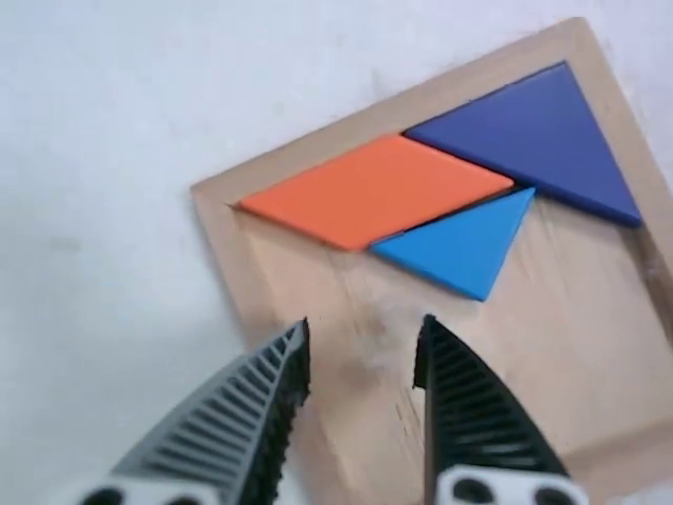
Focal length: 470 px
**Question:** So is the light blue triangle near (463, 247) further from the camera than 7.3 centimetres, would you say? Return a boolean.
**Answer:** true

**Question:** need distance the dark blue triangle near (531, 130) to point (52, 432)
Report lengths in cm. Say it as you would aloud.
**Answer:** sixteen centimetres

**Question:** Can you tell how far the dark blue triangle near (531, 130) is from the camera, in cm? Say it as you would aloud.
**Answer:** thirteen centimetres

**Question:** please estimate depth for point (102, 214)
Report lengths in cm. Say it as you would aloud.
**Answer:** fourteen centimetres

